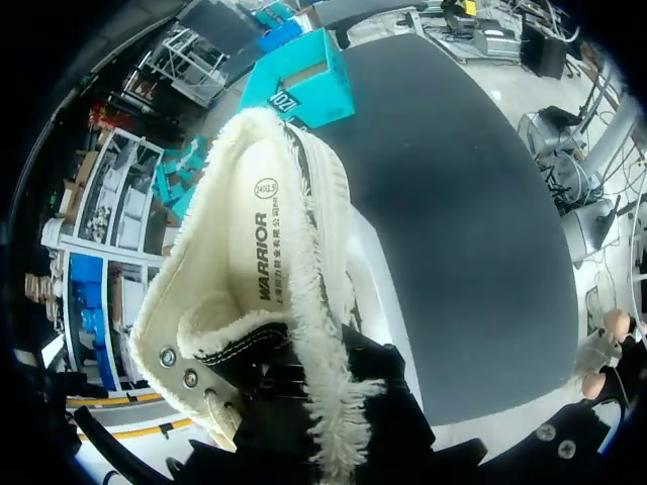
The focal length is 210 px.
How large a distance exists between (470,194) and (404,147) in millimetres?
173

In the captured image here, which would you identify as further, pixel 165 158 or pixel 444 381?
pixel 165 158

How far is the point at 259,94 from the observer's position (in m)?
0.535

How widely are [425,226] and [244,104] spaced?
583 millimetres

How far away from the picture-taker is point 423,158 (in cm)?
38.2

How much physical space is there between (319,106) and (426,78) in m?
0.320

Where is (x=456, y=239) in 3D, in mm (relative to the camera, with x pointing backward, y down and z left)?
(-333, -17, -224)

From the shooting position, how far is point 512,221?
0.940 ft

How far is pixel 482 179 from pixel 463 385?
15.38 inches

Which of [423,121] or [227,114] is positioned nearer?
[423,121]

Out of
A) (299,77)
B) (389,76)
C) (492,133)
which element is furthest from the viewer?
(299,77)

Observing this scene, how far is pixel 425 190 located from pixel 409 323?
250mm

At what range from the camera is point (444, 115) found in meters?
0.372

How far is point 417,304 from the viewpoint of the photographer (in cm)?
34.5

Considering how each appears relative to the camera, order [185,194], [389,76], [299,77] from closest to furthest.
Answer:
[389,76] < [299,77] < [185,194]

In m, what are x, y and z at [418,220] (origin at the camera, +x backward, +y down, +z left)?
(-0.370, -0.053, -0.162)

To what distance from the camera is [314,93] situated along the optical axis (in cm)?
39.1

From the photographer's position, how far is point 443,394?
0.285m

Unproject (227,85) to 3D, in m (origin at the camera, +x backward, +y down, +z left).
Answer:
(-1.127, -1.258, 0.785)

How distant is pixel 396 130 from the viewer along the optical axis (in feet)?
1.372

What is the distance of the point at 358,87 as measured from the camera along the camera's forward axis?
493 mm

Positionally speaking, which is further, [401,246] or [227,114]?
[227,114]

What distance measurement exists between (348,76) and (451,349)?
30.84 inches
